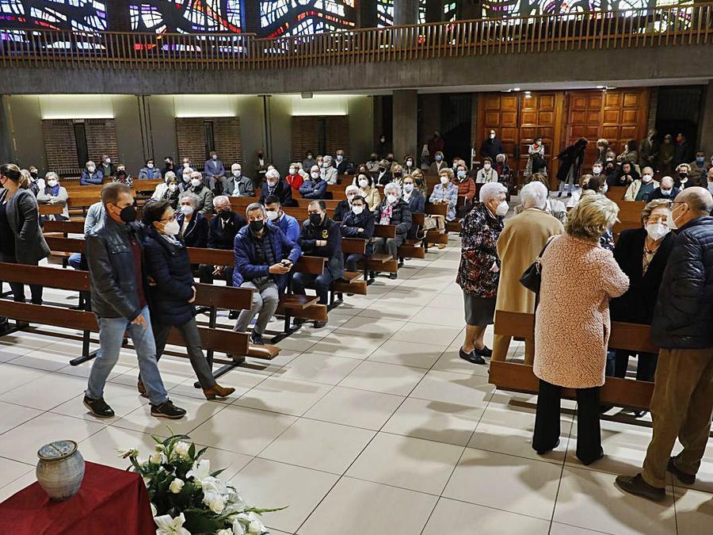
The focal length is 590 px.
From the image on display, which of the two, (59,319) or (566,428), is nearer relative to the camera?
(566,428)

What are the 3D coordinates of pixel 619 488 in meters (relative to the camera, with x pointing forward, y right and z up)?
(3.36, 1.48, -1.25)

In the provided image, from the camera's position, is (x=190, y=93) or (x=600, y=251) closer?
(x=600, y=251)

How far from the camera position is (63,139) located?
54.5 ft

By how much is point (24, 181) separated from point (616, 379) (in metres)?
5.71

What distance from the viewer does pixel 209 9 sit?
19.1 meters

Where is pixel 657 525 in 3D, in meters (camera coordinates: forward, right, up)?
(3.05, 1.54, -1.32)

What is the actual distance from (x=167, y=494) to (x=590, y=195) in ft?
8.65

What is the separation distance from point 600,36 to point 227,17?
40.1ft

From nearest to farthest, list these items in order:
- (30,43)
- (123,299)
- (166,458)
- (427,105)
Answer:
1. (166,458)
2. (123,299)
3. (30,43)
4. (427,105)

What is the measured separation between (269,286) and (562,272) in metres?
3.06

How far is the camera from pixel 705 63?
1162 centimetres

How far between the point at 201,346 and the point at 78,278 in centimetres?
143

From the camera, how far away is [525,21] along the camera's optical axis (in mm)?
12748

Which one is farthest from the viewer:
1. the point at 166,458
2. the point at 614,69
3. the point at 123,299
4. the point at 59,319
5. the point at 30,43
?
the point at 30,43

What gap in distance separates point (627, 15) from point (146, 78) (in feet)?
38.0

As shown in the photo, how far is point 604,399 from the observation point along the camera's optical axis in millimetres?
3682

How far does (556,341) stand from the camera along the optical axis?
134 inches

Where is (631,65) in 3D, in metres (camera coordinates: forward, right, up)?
(12.09, 5.58, 4.11)

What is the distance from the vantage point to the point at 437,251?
998cm

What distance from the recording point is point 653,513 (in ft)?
10.3

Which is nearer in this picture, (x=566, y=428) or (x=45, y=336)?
(x=566, y=428)

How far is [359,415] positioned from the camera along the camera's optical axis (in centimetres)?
428
